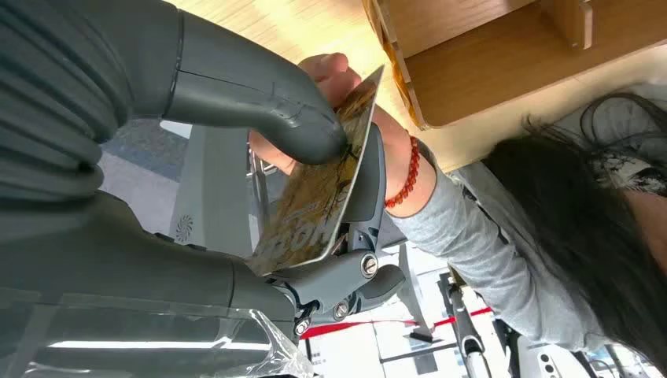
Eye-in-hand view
[request] the depth at point x=434, y=96? Answer in inches. Answer in JSON.
[reply] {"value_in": 9.7}
[request] Can you tell me whether point x=602, y=121 or point x=449, y=116 is closer to the camera? Answer in JSON.
[reply] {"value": "point x=449, y=116"}
[request] How far away does point x=232, y=24 sit from the point where this was shot? Answer in inches. Answer in JSON.
[reply] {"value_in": 9.7}
[request] Give me the direct distance from point x=232, y=24 to point x=602, y=121. Answer in inches. Answer in JSON.
[reply] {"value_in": 18.8}
[request] From the camera, how far is point x=626, y=126? Answer in inches. Answer in JSON.
[reply] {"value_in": 17.0}
[request] Between point x=626, y=126 and point x=626, y=116, how far is it? Answer in inches. Answer in JSON.
[reply] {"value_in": 0.6}
[request] What is the depth value of point x=626, y=116? Answer in inches. Answer in JSON.
[reply] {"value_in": 17.1}
[request] If you measured straight from point x=434, y=96 to point x=449, y=116 with a ruler, what would you get? Answer in inches. Answer in JSON.
[reply] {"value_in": 0.9}
